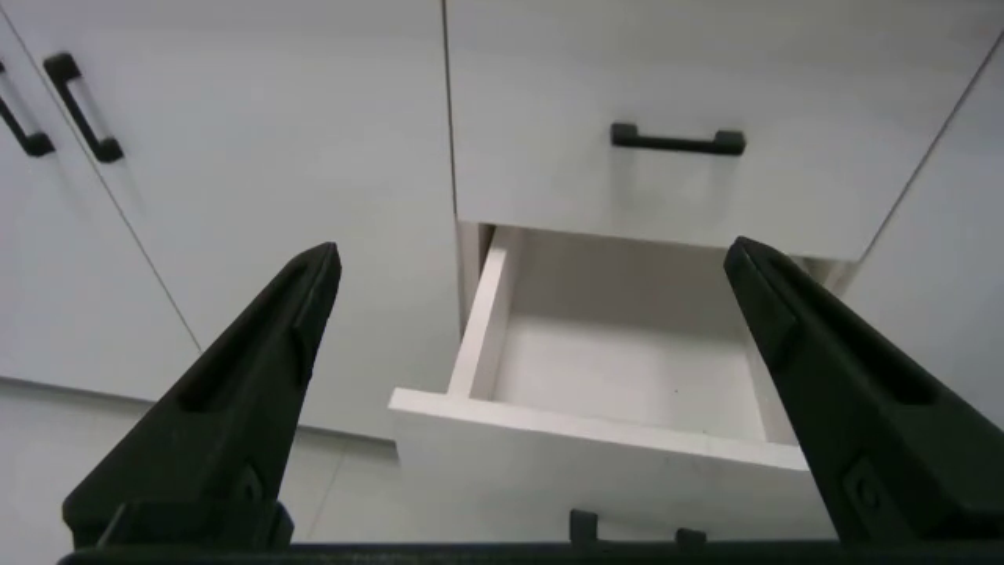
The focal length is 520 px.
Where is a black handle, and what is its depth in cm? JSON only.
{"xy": [60, 65], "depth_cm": 44.8}
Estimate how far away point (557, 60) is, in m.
0.387
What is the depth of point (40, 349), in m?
0.767
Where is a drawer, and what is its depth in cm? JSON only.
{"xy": [835, 77], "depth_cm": 36.8}
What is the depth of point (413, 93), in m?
0.420
